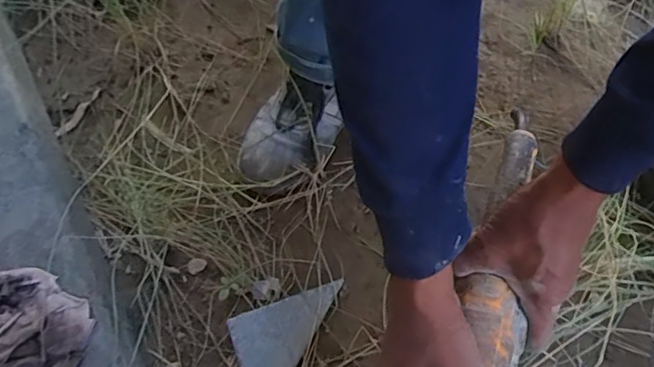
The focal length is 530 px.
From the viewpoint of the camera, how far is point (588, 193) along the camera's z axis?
1.018 feet

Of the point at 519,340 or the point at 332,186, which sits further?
the point at 332,186

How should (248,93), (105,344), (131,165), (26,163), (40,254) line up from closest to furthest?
(105,344) → (40,254) → (26,163) → (131,165) → (248,93)

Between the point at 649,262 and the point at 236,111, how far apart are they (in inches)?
23.08

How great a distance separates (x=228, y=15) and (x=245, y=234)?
0.442m

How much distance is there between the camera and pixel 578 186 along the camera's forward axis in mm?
310

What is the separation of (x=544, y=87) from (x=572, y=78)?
4.3 centimetres

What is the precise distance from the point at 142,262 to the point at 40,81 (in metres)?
0.393

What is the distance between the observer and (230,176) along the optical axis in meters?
0.720

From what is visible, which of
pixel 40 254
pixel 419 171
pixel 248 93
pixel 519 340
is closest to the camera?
pixel 419 171

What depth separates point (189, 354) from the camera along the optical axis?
1.934 ft

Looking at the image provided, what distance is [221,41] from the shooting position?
2.932ft

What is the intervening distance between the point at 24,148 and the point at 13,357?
261mm

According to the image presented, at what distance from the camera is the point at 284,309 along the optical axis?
58.6 centimetres

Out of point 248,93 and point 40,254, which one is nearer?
point 40,254

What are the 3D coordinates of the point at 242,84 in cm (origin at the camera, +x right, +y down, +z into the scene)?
(-12.5, -15.2, 83.4)

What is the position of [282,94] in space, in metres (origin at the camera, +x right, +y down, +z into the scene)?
(-0.056, -0.119, 0.725)

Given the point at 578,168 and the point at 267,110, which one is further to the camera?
the point at 267,110

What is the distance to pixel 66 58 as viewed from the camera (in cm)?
89.0

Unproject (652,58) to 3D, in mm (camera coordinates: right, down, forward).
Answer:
(178, -69, 272)

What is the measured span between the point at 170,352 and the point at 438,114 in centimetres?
44.2

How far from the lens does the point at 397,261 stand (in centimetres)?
31.8

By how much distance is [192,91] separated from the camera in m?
0.814
